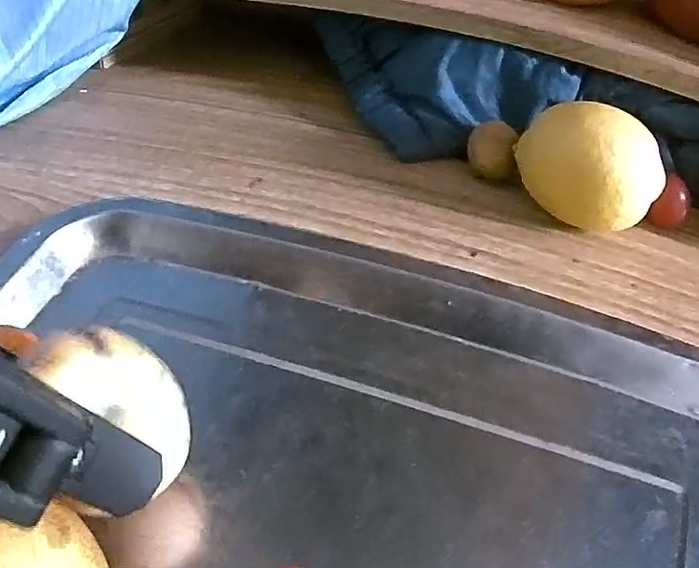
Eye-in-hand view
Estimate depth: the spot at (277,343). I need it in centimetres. Depth: 23.9 cm.
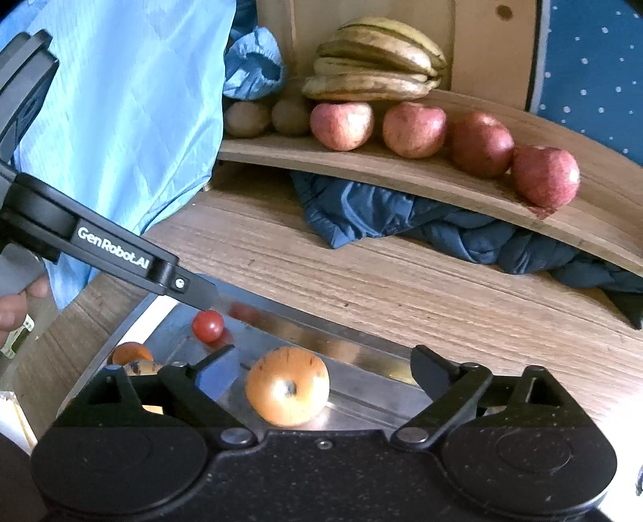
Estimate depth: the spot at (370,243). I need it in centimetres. Depth: 29.4 cm.
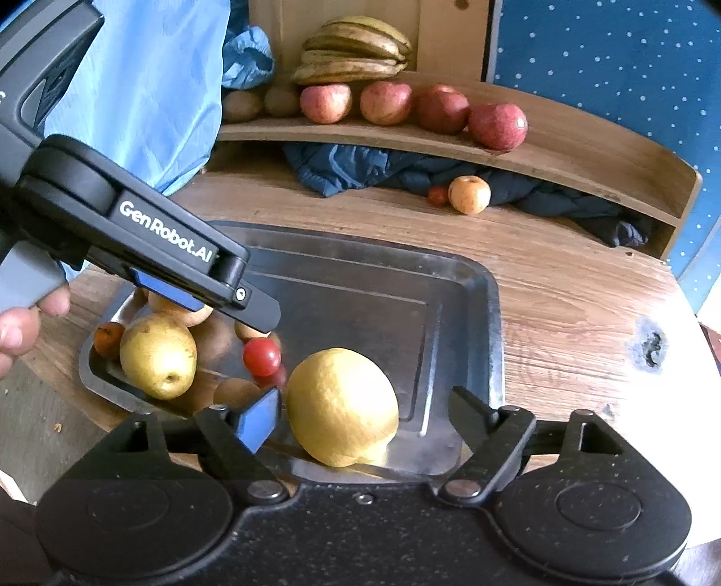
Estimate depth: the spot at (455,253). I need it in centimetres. Depth: 30.5 cm.
